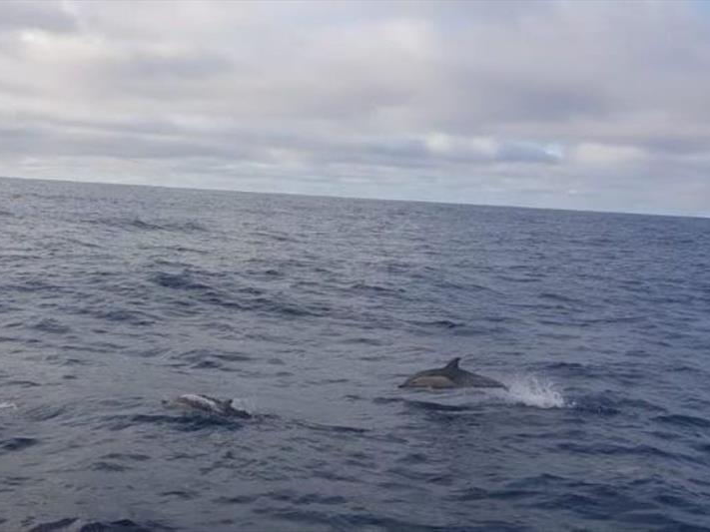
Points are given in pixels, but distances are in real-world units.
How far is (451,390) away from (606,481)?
19.9 ft

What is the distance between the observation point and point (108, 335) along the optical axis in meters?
25.8

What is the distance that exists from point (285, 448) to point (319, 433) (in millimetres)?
1238

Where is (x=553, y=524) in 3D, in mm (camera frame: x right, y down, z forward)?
(3211, 4179, 13162)

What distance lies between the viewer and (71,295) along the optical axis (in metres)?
33.7

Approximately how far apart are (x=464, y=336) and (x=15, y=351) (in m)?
15.5

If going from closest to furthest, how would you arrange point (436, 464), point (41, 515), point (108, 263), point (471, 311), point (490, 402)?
point (41, 515) → point (436, 464) → point (490, 402) → point (471, 311) → point (108, 263)

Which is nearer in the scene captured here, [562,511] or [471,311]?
[562,511]

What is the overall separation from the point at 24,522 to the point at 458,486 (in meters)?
7.14

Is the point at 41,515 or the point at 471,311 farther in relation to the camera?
the point at 471,311

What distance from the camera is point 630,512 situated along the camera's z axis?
13885mm

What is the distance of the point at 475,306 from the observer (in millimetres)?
38924

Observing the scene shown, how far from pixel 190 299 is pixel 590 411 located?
19.8m

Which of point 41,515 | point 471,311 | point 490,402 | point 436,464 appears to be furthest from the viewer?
point 471,311

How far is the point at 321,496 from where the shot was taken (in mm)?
13684

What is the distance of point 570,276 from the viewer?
57.8 m

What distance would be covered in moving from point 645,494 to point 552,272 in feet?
152

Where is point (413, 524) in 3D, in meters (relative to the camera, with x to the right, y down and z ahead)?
(0.91, 4.01, 12.66)

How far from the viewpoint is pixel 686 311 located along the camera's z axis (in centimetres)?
4373

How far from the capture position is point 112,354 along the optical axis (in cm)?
2315

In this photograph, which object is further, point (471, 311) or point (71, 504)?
point (471, 311)

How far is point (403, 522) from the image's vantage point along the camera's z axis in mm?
12729

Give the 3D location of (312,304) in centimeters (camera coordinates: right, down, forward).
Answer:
(-187, 170, 3561)
